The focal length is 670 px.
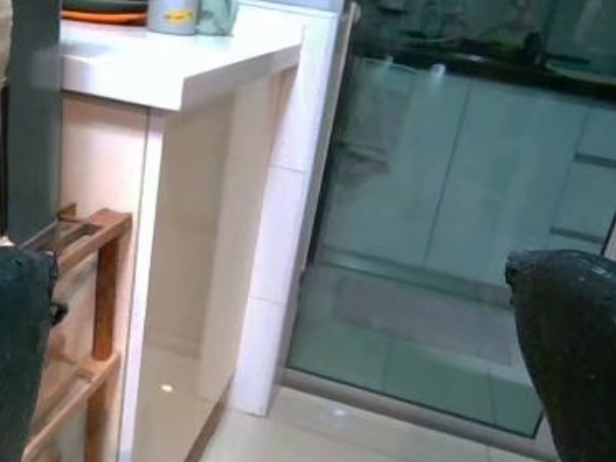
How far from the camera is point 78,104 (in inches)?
27.36

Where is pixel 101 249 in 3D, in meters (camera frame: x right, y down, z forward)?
(-0.224, 0.021, 0.702)

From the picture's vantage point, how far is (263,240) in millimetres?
1179

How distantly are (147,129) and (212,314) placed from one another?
1.325 feet

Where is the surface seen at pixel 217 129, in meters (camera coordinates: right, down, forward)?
(-0.118, -0.130, 0.842)

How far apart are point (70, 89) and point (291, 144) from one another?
1.629 feet

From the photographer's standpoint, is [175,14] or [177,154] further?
[175,14]

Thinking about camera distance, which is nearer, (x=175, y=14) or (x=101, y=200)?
(x=101, y=200)

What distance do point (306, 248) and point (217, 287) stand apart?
0.984ft

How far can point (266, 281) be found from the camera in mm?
1204

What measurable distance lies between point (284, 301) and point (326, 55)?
1.446ft

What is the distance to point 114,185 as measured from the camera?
0.72m

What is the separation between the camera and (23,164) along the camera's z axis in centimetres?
52.3

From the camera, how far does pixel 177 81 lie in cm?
66.9

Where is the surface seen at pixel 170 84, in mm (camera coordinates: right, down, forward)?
(-142, -150, 669)

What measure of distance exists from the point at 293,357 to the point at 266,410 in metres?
0.17

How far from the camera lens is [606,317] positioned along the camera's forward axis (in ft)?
0.27

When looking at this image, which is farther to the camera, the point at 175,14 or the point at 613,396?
the point at 175,14

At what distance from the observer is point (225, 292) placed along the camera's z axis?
1.06m

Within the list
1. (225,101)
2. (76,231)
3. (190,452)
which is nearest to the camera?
(76,231)

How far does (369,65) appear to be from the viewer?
1264 millimetres

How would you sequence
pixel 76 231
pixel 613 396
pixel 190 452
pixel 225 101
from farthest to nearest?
pixel 190 452
pixel 225 101
pixel 76 231
pixel 613 396

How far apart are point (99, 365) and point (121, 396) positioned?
0.212 ft
